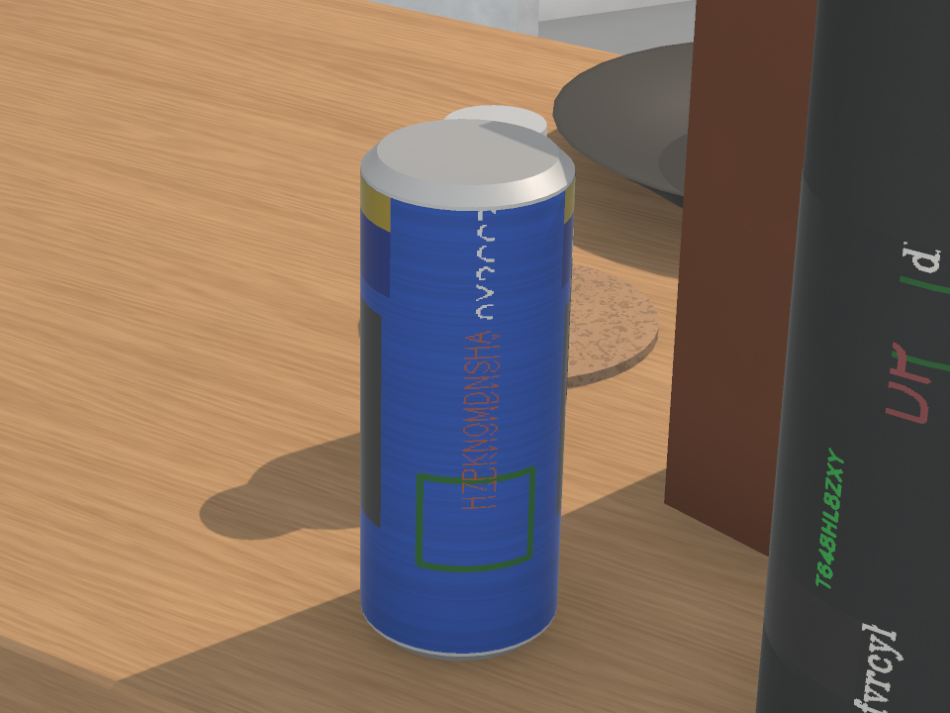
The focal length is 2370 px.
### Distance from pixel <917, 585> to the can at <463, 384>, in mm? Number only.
127

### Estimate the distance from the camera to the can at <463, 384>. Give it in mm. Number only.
582

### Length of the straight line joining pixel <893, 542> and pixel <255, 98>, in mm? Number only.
546

